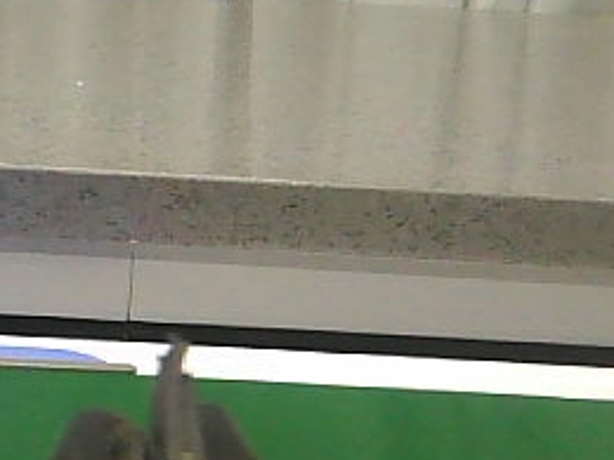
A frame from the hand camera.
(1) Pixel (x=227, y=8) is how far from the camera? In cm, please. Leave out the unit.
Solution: 107.4
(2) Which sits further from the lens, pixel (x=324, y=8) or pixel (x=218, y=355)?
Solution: pixel (x=324, y=8)
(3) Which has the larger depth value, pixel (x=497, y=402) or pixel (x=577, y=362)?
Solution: pixel (x=577, y=362)
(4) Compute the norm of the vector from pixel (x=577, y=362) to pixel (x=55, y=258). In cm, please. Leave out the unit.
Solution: 29.4
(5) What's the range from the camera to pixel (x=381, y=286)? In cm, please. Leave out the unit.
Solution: 63.6
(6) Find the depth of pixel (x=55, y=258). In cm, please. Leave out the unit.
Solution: 60.5
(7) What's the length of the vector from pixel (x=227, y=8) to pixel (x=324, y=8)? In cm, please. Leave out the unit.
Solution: 10.0
